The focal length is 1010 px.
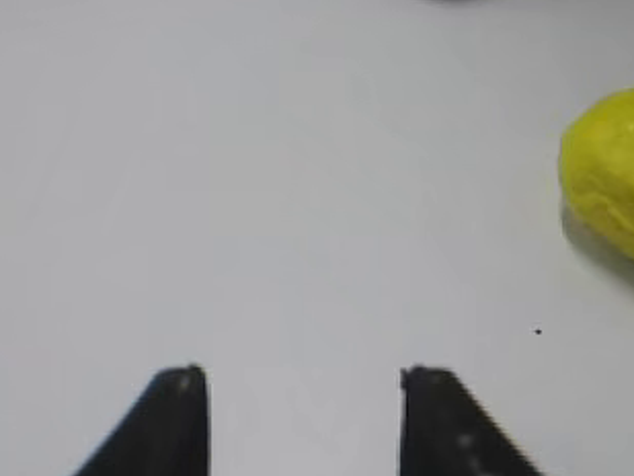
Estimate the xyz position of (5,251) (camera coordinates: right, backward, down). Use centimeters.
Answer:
(-12.2, -39.2, 0.5)

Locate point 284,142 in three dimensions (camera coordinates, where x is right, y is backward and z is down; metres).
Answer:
(-0.014, -0.417, -0.040)

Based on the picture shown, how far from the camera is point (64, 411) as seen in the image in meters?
0.353

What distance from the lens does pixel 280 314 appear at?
1.216 ft

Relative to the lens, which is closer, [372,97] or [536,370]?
[536,370]

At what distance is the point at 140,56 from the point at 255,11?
0.059 meters

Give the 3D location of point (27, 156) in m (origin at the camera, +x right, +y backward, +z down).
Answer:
(-0.122, -0.420, -0.034)

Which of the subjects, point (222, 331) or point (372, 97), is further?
point (372, 97)

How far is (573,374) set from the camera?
35.3 centimetres

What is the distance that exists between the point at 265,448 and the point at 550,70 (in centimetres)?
20.6

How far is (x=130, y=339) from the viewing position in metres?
0.368

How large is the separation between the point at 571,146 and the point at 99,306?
181mm

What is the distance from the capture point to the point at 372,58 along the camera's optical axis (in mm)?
445

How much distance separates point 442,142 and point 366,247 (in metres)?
0.060

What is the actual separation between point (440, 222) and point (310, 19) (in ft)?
0.420

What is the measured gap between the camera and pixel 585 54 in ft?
1.440

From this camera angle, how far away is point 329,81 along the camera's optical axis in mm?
437

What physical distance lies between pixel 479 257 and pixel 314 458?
3.88 inches

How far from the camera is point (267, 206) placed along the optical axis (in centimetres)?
39.8

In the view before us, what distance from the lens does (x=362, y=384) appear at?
0.354 m

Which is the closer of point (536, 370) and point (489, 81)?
point (536, 370)
